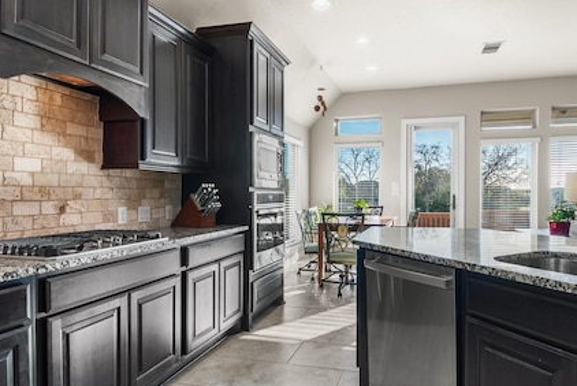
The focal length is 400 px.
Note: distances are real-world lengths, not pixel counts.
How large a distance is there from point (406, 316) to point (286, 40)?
359cm

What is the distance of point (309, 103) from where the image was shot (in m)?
6.40

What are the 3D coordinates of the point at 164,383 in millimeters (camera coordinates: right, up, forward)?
(-737, -1157, 2509)

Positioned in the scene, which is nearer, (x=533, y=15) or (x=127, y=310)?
(x=127, y=310)

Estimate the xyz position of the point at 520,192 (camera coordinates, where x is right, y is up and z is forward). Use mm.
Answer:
(3787, 12, 6131)

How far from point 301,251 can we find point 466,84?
12.8ft

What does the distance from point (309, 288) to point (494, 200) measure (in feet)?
11.8

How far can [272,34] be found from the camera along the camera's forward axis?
432 centimetres

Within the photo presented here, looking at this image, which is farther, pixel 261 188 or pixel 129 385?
pixel 261 188

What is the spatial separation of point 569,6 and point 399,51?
1.88 metres

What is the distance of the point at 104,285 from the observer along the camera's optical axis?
1992mm

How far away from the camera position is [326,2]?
147 inches

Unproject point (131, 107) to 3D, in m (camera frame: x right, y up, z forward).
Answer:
(-0.89, 0.50, 2.42)

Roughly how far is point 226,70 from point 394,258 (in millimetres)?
2284

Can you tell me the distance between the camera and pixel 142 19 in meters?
2.46

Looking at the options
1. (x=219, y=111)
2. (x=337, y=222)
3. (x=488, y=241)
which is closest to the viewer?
(x=488, y=241)

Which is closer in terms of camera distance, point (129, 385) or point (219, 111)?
point (129, 385)

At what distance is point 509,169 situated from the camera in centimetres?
618

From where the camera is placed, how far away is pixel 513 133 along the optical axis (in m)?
6.09

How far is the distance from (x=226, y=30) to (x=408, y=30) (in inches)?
82.7

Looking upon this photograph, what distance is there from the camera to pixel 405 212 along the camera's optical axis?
21.8ft

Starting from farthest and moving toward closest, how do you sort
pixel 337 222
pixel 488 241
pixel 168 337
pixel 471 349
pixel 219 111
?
pixel 337 222, pixel 219 111, pixel 168 337, pixel 488 241, pixel 471 349

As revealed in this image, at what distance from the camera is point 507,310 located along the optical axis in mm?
1357
